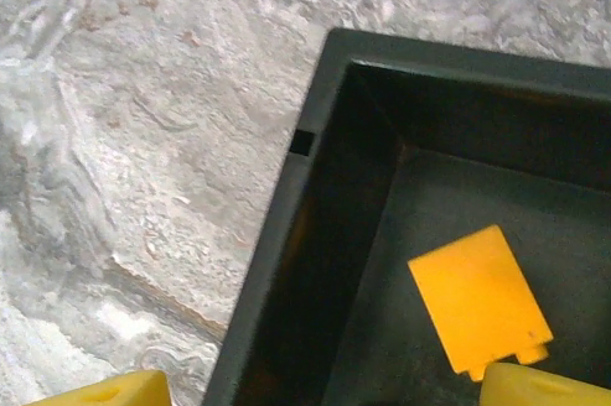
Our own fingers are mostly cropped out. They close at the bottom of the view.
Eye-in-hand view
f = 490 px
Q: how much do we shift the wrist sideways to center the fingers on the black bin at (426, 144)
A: 41 mm to the right
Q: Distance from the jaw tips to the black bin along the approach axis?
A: Roughly 113 mm
